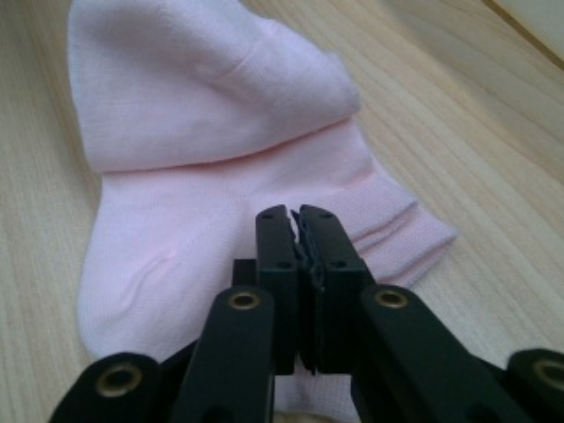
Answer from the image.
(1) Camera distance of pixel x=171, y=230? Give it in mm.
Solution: 102
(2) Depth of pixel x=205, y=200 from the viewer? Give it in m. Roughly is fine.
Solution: 0.11
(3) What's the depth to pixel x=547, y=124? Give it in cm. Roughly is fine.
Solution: 15
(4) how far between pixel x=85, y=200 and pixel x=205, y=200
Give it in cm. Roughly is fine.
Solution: 5
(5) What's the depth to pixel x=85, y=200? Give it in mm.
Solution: 125
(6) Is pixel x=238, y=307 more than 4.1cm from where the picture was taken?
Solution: Yes
